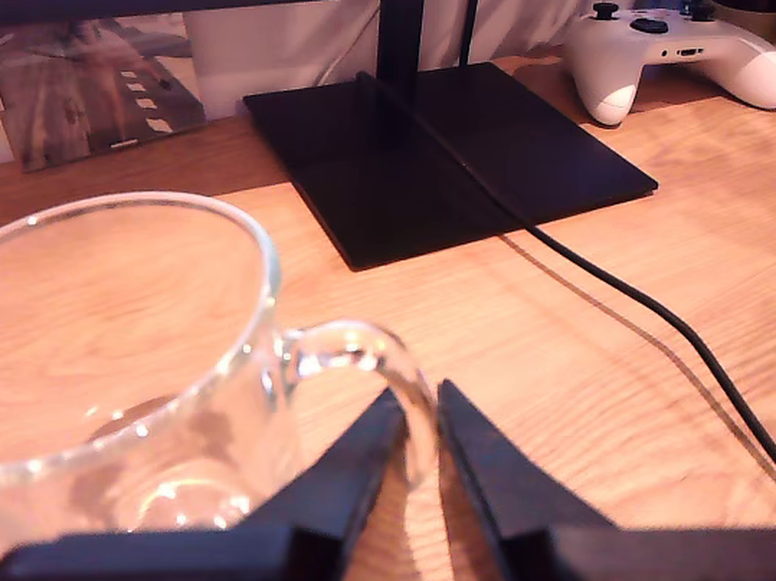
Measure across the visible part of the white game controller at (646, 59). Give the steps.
Real span ≈ 13.8 cm
Edges: (570, 67), (772, 47)
Span in pixels = sqrt((772 - 570)^2 + (67 - 47)^2) = 203 px
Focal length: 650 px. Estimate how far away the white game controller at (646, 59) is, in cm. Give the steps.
Distance from the camera = focal length * real span / span in pixels = 650 * 13.8 / 203 = 44.2 cm
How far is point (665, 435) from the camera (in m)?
0.230
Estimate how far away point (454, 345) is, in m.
0.259
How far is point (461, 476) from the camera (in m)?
0.097
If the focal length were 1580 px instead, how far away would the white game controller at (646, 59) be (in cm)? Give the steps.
Distance from the camera = focal length * real span / span in pixels = 1580 * 13.8 / 203 = 107.4 cm
